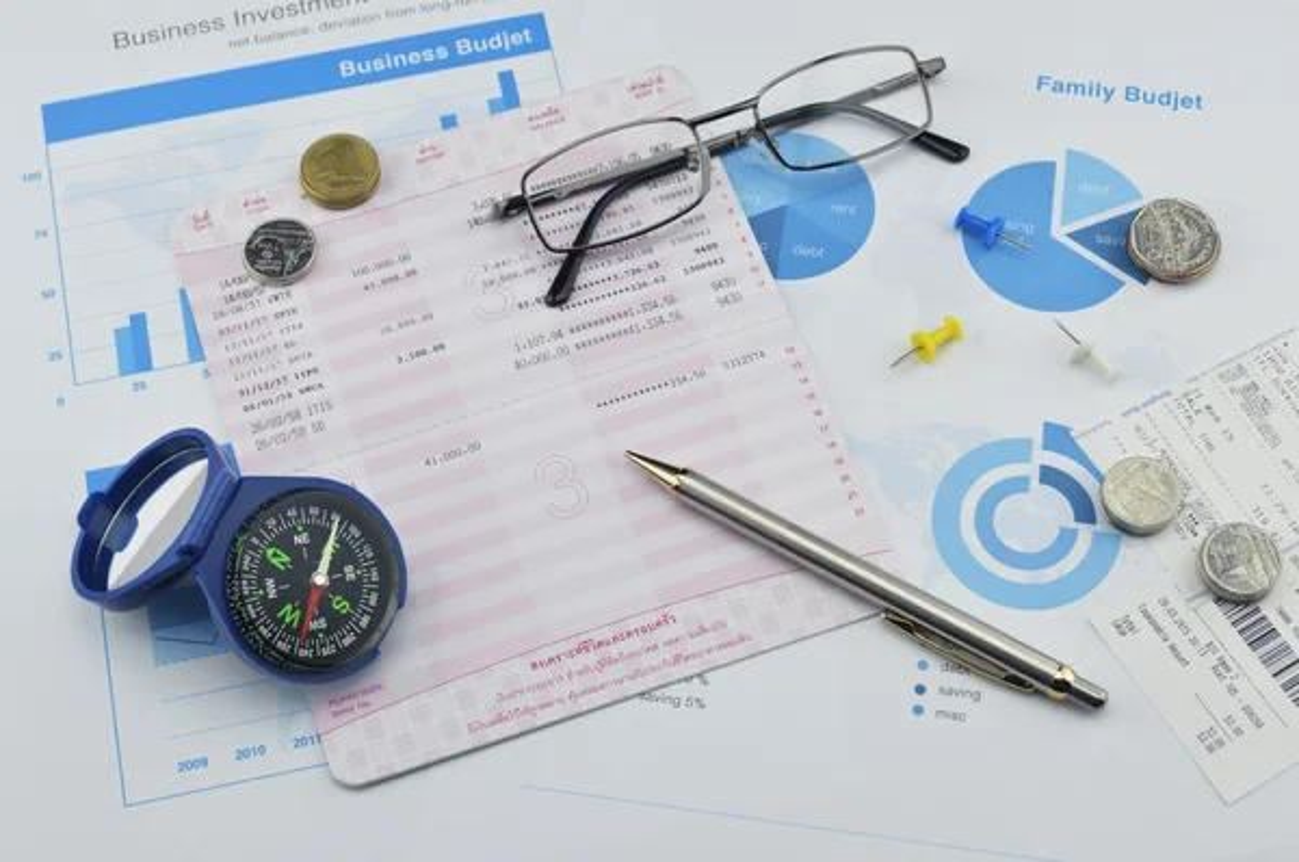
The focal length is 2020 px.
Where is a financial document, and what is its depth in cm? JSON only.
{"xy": [531, 432], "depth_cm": 52.5}
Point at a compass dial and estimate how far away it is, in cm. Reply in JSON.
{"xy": [312, 581], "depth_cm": 49.4}
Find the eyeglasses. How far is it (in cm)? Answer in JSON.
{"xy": [678, 159], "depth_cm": 55.2}
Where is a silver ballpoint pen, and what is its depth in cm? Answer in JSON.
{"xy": [882, 592], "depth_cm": 50.7}
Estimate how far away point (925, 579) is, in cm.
51.6
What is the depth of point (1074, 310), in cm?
54.2
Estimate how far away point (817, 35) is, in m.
0.576
